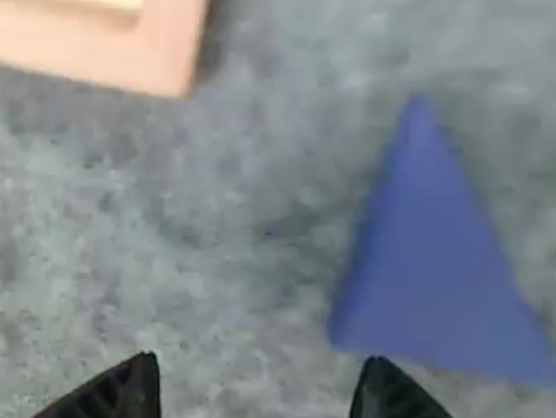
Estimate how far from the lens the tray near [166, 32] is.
About 124 millimetres
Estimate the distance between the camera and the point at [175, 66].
About 127 millimetres
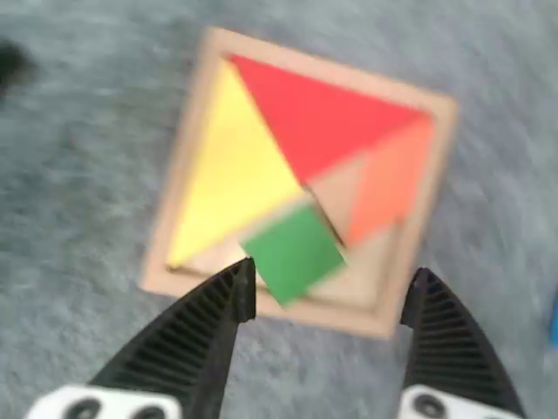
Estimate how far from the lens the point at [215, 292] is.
About 109 millimetres
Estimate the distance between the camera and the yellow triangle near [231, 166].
About 172 millimetres
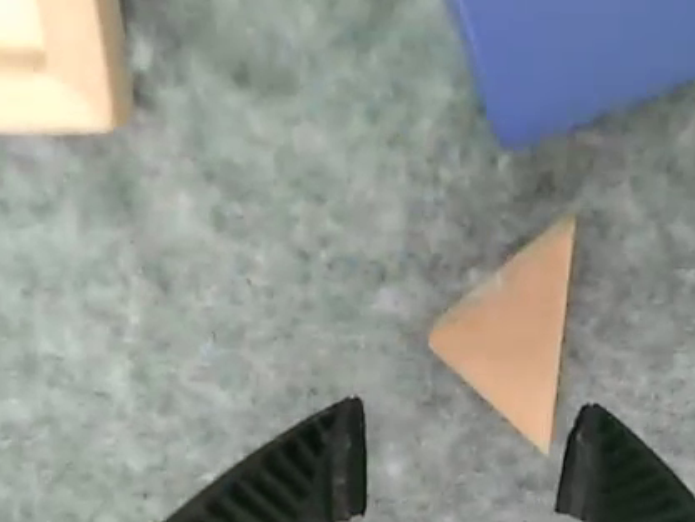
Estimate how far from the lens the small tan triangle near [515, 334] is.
About 141 millimetres
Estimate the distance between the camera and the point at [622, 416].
About 147 millimetres
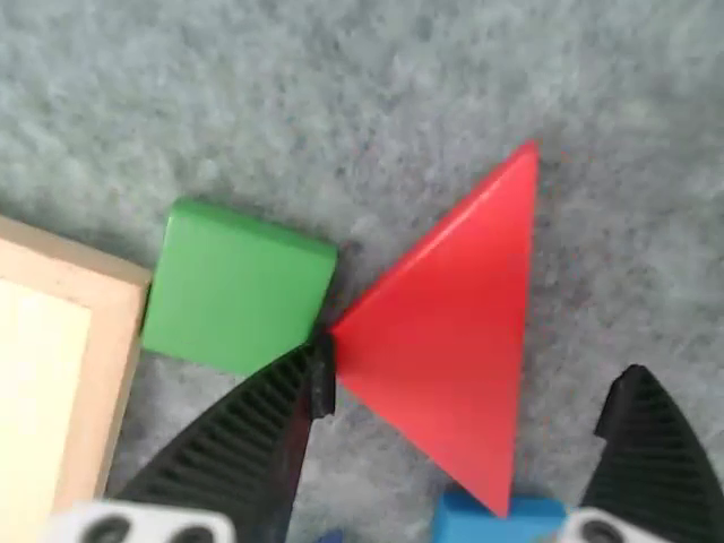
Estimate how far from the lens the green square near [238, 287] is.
About 111 millimetres
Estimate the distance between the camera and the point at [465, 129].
About 106 millimetres
